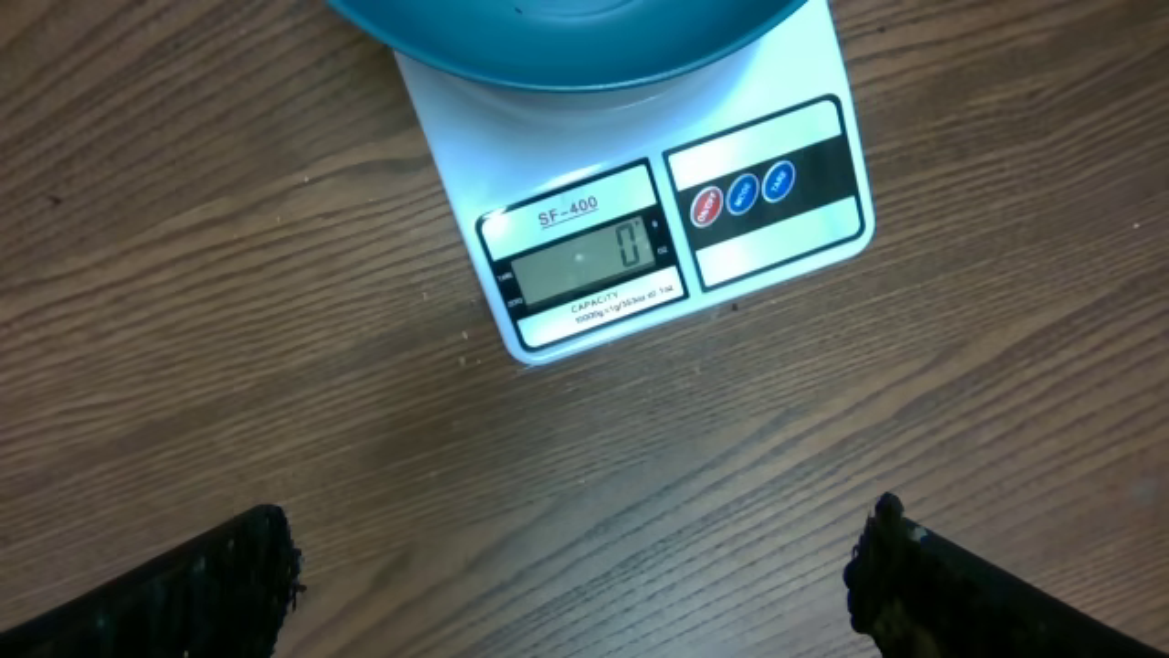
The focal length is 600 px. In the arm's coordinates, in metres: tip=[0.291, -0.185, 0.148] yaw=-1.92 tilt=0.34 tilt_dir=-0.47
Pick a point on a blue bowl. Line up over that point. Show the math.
Blue bowl: pixel (525, 44)
Where the gripper would land: (567, 366)
Offset right in the picture ≈ -0.016 m
Offset up in the picture ≈ 0.114 m
Picture right, in the arm's axes = (cos(yaw), sin(yaw)) = (cos(-1.92), sin(-1.92)) = (-0.342, -0.940)
Picture up, in the arm's axes = (-sin(yaw), cos(yaw)) = (0.940, -0.342)
Move = offset right × picture right + offset up × picture up = -0.016 × (-0.342, -0.940) + 0.114 × (0.940, -0.342) = (0.113, -0.024) m
New position = tip + move = (0.291, -0.185) + (0.113, -0.024) = (0.404, -0.209) m
Distance to move = √(0.113² + (-0.024)²) = 0.116 m
Lined up already (within 0.02 m)? 0.116 ≥ 0.02, so no
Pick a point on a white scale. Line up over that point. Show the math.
White scale: pixel (654, 198)
Where the gripper would land: (567, 366)
Offset right in the picture ≈ 0.032 m
Offset up in the picture ≈ 0.068 m
Picture right, in the arm's axes = (cos(yaw), sin(yaw)) = (cos(-1.92), sin(-1.92)) = (-0.342, -0.940)
Picture up, in the arm's axes = (-sin(yaw), cos(yaw)) = (0.940, -0.342)
Move = offset right × picture right + offset up × picture up = 0.032 × (-0.342, -0.940) + 0.068 × (0.940, -0.342) = (0.053, -0.053) m
New position = tip + move = (0.291, -0.185) + (0.053, -0.053) = (0.344, -0.238) m
Distance to move = √(0.053² + (-0.053)²) = 0.075 m
Lined up already (within 0.02 m)? 0.075 ≥ 0.02, so no
